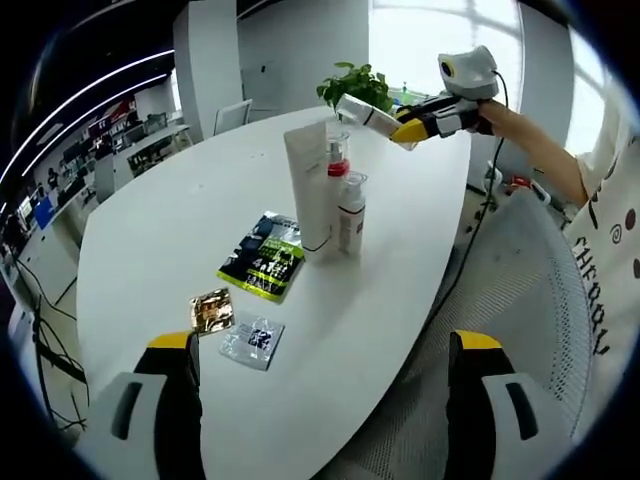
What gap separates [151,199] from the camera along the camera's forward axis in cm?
48.6

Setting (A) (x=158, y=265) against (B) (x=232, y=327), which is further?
(A) (x=158, y=265)

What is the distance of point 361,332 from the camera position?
0.745 feet

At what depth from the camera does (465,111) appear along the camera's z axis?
0.606ft

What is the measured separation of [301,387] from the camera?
18.1cm

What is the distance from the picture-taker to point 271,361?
202 mm

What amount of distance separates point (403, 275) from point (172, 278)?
366mm

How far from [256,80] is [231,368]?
3692 mm

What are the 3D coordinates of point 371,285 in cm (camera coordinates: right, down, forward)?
(6.3, 6.2, 27.5)

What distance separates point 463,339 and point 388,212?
331 mm

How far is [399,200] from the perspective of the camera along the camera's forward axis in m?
0.422

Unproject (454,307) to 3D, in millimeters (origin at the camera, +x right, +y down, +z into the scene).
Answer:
(170, 89, 229)

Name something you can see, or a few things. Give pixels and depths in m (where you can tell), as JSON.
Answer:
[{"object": "mesh chair", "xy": [520, 290]}, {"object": "small white bottle", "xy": [350, 212], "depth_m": 0.258}, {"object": "green-and-blue sachet", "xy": [263, 262], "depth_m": 0.302}, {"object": "potted plant", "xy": [355, 88], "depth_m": 0.788}, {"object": "red-collared bottle", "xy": [337, 165], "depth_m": 0.245}, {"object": "gold sachet", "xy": [213, 311], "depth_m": 0.244}]

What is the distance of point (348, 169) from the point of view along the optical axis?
257 mm

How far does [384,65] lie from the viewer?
5.693 feet

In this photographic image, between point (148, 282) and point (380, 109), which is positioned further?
point (380, 109)

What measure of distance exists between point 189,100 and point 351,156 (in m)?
2.697

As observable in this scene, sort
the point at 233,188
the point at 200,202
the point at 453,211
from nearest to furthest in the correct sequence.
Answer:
the point at 453,211, the point at 200,202, the point at 233,188
